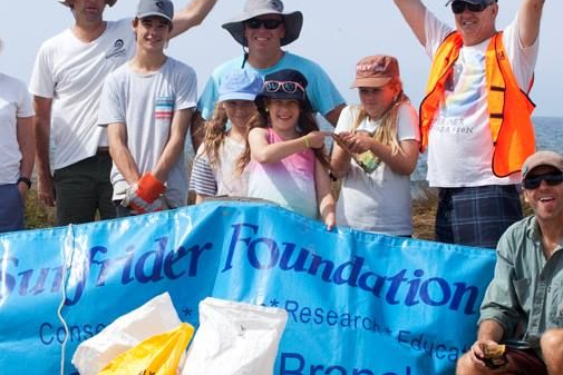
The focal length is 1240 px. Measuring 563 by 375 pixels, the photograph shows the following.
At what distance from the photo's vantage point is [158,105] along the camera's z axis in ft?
20.9

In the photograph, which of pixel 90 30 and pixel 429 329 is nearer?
pixel 429 329

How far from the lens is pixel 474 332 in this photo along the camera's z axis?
5.50 metres

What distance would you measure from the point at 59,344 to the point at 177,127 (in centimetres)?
136

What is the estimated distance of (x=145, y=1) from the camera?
6409 mm

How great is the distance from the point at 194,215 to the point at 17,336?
3.27ft

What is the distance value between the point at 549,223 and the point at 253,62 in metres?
1.85

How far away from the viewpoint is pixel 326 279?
557cm

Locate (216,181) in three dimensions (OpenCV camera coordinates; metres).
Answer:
(-0.32, -0.03, 6.09)

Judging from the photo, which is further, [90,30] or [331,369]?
[90,30]

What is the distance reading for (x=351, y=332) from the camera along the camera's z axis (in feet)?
18.0

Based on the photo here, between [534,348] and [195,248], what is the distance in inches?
61.8

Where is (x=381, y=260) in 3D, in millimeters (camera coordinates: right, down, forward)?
(452, 333, 5621)

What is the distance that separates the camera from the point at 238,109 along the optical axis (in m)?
6.01

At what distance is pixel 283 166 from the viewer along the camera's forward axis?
19.4 feet

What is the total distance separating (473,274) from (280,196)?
97cm

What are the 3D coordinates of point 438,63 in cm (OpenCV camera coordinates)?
(74, -59, 594)

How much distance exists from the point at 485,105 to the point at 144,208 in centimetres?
178

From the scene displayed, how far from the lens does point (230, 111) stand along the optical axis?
6.03m

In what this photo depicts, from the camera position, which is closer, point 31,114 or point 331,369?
point 331,369

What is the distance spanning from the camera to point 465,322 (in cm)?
551
